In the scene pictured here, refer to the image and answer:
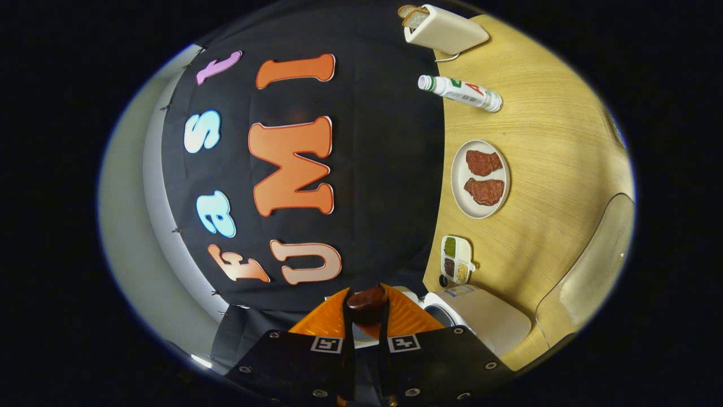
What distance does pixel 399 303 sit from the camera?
100mm

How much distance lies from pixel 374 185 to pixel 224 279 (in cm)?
107.7

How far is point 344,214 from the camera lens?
2.261 feet

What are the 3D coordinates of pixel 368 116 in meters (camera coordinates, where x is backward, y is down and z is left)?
(-0.535, -0.339, -0.011)

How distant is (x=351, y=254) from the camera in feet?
2.559

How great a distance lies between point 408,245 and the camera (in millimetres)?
799

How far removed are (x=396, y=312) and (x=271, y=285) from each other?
97.6 centimetres

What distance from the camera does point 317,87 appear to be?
468 millimetres

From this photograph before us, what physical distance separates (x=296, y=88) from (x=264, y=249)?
2.451ft

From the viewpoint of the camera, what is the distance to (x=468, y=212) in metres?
0.413

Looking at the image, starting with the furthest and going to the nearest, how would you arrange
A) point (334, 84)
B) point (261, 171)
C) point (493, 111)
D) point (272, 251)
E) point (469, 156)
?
point (272, 251)
point (261, 171)
point (334, 84)
point (469, 156)
point (493, 111)

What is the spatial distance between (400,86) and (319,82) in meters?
0.276

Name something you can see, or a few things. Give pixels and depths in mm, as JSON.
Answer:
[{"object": "wooden spoon", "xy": [367, 297], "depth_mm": 103}]

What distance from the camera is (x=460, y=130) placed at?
410mm

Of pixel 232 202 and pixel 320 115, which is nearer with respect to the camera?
pixel 320 115

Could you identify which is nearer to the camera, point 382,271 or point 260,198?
point 260,198

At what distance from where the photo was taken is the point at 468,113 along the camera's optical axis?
349mm

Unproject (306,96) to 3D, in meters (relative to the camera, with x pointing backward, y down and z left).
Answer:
(-0.479, -0.416, 0.194)
